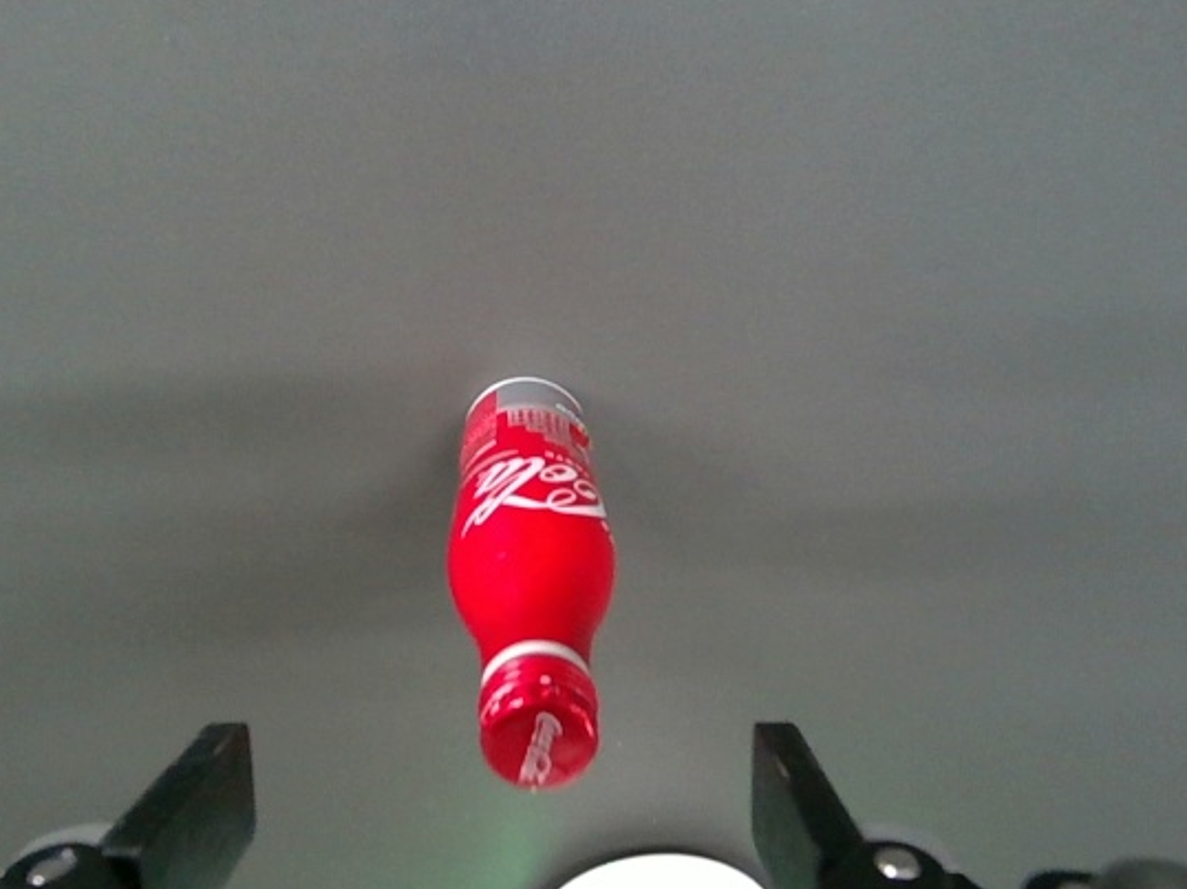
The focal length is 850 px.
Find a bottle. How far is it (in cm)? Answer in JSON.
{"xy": [528, 543], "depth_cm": 23.5}
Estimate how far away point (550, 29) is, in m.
0.306
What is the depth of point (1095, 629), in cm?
42.7
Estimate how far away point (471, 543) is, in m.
0.243
